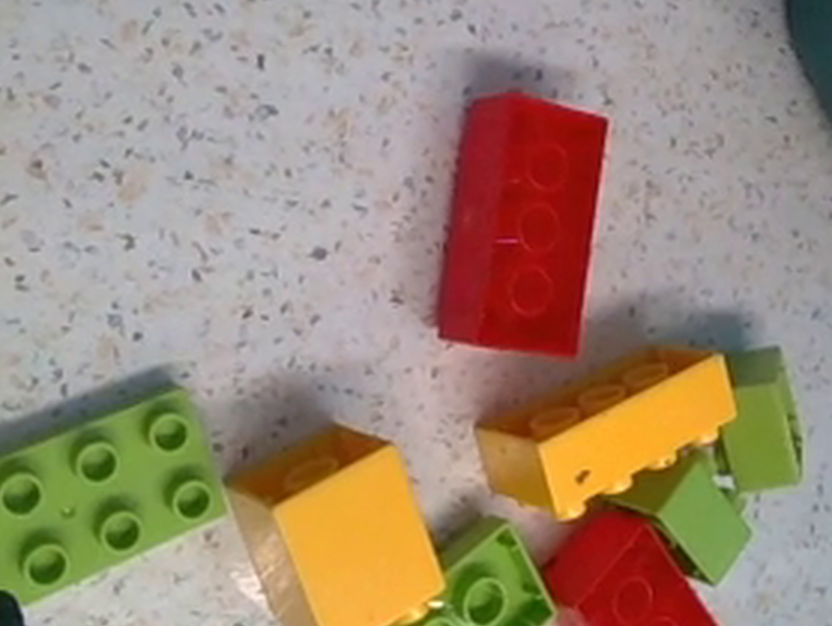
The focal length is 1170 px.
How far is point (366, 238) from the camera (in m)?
0.29
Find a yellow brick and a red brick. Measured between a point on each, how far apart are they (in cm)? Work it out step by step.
Yellow brick: pixel (606, 426), depth ≈ 29.7 cm
Red brick: pixel (525, 220), depth ≈ 29.4 cm
Offset across the image ≈ 5.6 cm
Depth offset = 29.7 - 29.4 = 0.3 cm
Distance = √(offset across the image² + depth offset²) = √(5.6² + 0.3²) = 5.6 cm
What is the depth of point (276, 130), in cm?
28.1
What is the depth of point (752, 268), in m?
0.37
